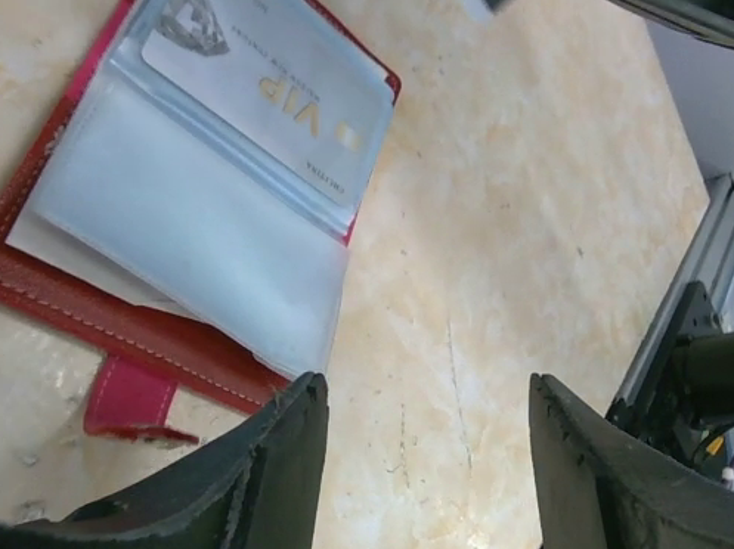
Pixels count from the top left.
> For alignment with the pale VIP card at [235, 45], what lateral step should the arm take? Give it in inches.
left 2.5in
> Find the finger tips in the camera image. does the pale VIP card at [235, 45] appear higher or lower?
higher
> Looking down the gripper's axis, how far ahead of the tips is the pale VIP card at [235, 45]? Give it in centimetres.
about 12.0cm
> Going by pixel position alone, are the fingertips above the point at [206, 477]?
yes
